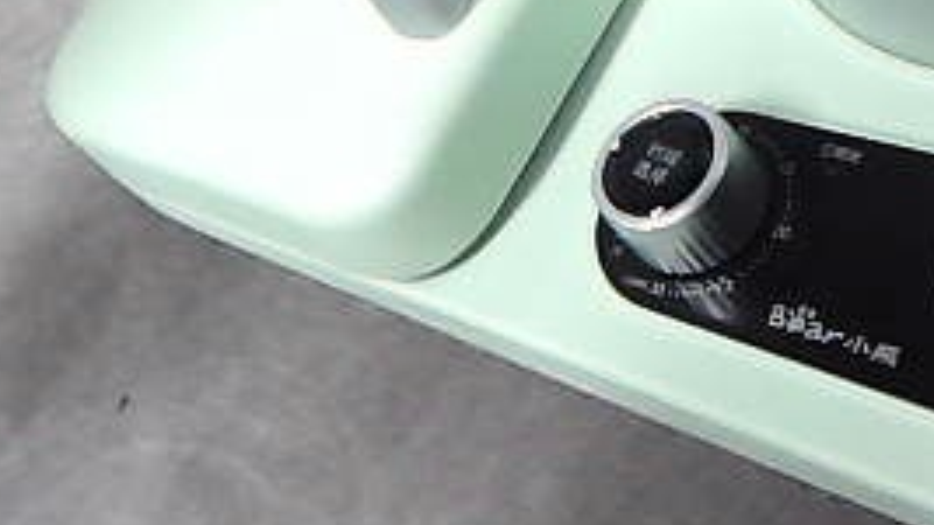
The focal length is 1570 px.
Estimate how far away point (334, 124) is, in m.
0.375
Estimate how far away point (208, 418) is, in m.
0.472
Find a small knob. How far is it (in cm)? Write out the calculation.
Location: (683, 190)
Edge pixels: (620, 127), (739, 246)
Apparent size = √((739 − 620)² + (246 − 127)²) = 168 px
Real size ≈ 3.6 cm
Depth = focal length × real size / apparent size = 1570 × 3.6 / 168 = 33.6 cm
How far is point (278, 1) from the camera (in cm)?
41.3
